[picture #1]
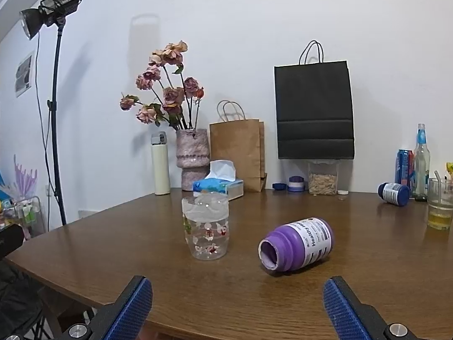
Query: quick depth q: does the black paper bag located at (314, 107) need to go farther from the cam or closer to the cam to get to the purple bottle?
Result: Closer
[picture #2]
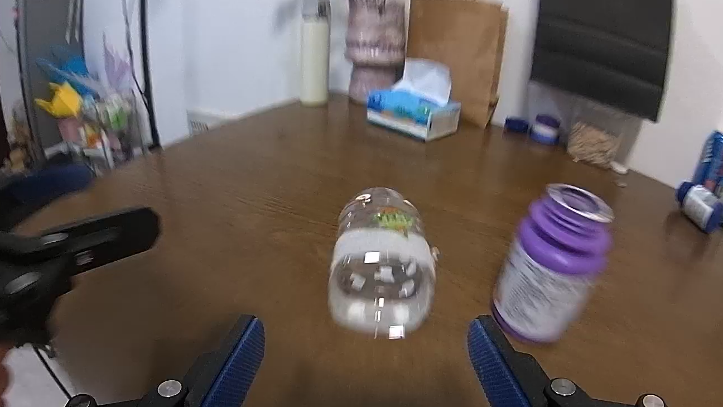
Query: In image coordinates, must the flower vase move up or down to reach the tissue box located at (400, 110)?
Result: Down
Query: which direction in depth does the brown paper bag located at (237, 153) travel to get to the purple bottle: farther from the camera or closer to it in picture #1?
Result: Closer
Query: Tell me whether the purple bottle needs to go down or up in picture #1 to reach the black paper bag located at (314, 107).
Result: Up
